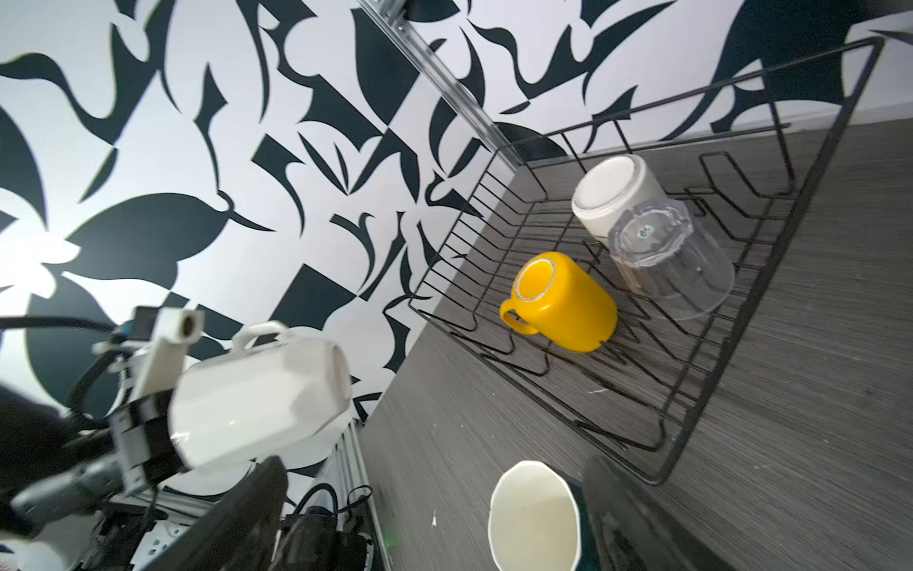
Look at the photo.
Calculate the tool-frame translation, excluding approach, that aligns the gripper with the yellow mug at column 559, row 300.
Right by 11.9 cm and down by 6.8 cm.

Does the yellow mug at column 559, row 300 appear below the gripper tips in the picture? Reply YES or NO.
NO.

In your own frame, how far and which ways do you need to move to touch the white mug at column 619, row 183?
Right by 18.8 cm, up by 2.9 cm and forward by 28.8 cm.

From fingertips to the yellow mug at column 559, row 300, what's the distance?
26.2 cm.

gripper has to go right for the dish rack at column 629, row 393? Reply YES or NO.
YES.

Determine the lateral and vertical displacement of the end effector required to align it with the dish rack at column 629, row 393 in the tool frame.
Right by 19.9 cm and down by 15.7 cm.

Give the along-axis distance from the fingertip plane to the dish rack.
19.6 cm.

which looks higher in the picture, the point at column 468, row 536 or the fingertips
The fingertips.

